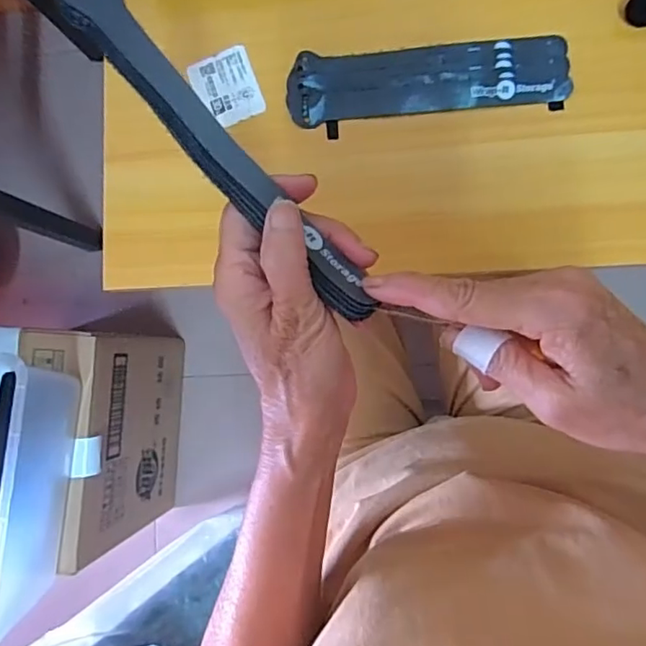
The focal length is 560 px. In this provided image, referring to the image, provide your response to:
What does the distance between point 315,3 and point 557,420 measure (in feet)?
1.21

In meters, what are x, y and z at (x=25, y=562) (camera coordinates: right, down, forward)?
(-0.324, 0.261, 0.616)

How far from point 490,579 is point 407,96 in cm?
32.3

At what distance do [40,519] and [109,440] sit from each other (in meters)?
0.12

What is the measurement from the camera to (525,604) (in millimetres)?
248

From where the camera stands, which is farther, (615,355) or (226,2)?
(226,2)

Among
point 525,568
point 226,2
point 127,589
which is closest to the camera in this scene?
point 525,568

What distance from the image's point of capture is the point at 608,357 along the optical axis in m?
0.22

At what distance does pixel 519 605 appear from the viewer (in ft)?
0.81

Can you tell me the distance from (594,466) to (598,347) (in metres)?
0.19

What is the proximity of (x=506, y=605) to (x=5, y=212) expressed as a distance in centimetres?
100.0

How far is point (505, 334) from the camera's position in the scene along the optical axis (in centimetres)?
24.1

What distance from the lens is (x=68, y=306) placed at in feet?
3.45

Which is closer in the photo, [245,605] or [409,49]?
[245,605]

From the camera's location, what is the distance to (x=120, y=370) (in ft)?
2.40

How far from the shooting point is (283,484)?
26.6 cm

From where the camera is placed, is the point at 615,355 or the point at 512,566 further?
the point at 512,566

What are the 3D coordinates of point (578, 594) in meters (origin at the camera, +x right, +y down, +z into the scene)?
(0.110, 0.116, 0.248)

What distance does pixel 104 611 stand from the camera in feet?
2.85

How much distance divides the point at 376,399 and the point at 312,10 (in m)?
0.32

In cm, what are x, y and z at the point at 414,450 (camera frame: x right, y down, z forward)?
(6.8, 9.5, 42.3)

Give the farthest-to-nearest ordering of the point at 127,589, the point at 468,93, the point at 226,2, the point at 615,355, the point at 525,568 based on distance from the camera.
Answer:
the point at 127,589
the point at 226,2
the point at 468,93
the point at 525,568
the point at 615,355

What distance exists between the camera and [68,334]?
0.68 meters
